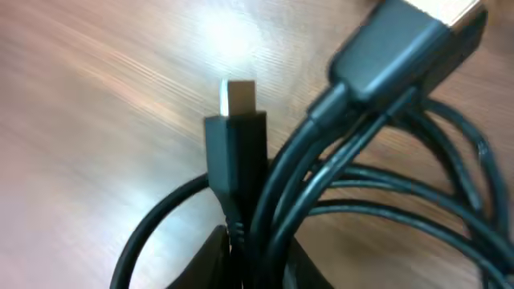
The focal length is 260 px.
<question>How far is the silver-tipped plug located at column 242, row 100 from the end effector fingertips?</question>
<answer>5.1 centimeters</answer>
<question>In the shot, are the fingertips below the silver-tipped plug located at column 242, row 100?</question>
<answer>yes</answer>
